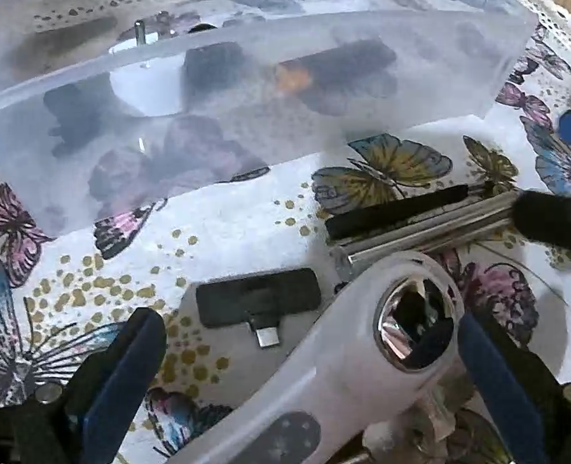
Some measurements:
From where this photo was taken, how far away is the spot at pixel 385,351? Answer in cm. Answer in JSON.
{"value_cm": 9.9}
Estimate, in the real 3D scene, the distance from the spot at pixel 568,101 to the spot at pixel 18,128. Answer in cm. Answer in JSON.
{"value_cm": 33.5}
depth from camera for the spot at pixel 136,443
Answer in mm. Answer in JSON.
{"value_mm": 107}
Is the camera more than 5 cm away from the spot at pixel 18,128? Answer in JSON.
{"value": true}
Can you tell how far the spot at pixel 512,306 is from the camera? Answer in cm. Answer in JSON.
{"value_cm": 14.5}
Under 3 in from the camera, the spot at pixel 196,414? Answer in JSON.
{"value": false}
